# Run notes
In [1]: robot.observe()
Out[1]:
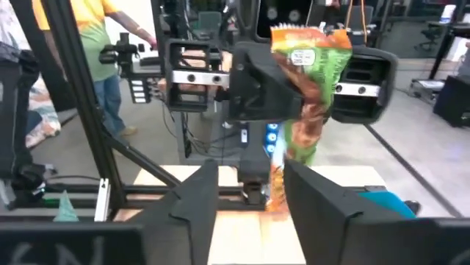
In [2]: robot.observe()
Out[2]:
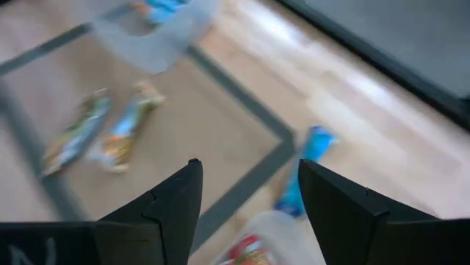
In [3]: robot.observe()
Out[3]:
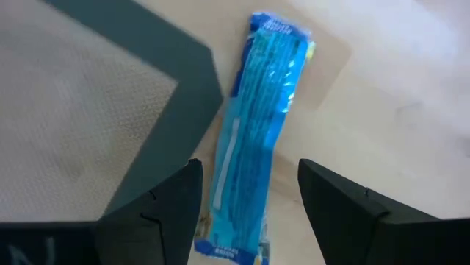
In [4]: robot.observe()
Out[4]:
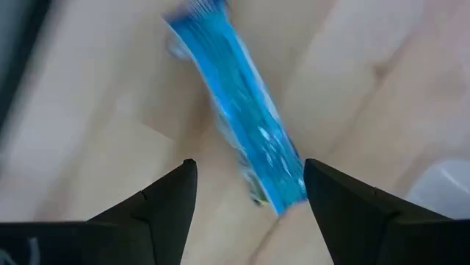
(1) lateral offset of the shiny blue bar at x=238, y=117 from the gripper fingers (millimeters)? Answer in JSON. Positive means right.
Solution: {"right_mm": -8}
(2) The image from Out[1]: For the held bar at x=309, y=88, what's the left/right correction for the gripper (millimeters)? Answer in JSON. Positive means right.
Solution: {"right_mm": 30}
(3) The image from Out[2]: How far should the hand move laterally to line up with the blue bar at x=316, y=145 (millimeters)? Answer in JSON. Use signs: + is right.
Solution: {"right_mm": 97}
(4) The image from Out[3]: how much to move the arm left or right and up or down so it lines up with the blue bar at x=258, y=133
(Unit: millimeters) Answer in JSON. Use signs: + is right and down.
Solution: {"right_mm": 1, "down_mm": -17}
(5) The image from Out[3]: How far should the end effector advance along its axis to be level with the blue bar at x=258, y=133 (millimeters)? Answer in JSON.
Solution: {"value_mm": 5}
